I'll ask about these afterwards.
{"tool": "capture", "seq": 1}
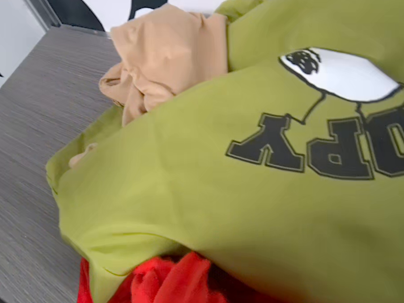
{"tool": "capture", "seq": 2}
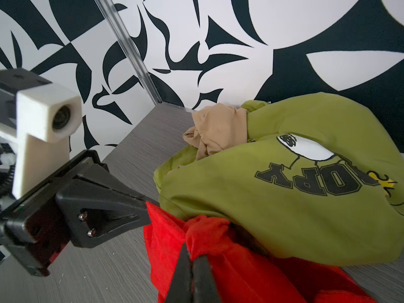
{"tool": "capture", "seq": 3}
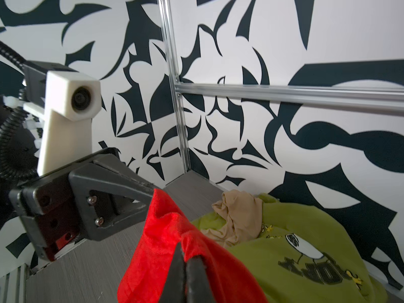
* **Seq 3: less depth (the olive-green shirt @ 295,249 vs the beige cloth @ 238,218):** the olive-green shirt
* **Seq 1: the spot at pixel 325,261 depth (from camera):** 181 millimeters
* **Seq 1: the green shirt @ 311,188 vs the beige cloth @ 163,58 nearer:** the green shirt
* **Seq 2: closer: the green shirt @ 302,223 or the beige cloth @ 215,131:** the green shirt
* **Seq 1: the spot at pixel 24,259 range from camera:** 329 millimeters
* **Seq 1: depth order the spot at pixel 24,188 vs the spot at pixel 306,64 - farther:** the spot at pixel 24,188
